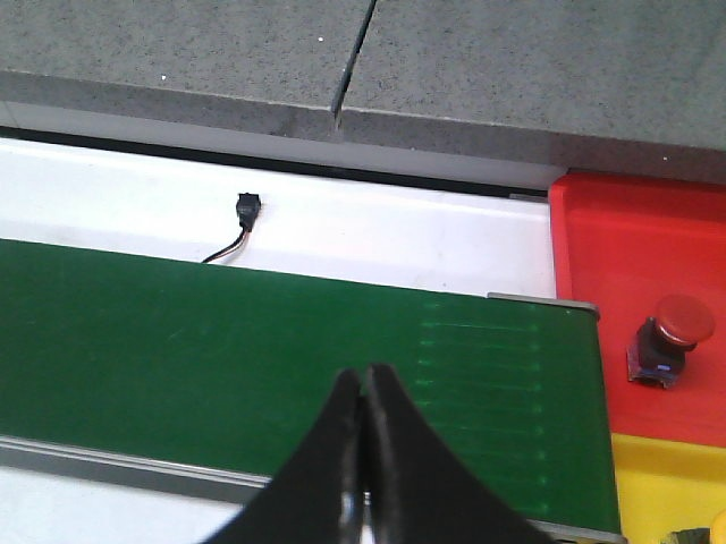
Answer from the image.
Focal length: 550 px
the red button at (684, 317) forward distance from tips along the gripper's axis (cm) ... 23.5
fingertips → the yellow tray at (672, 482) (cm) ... 35.0
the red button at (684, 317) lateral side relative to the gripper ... right
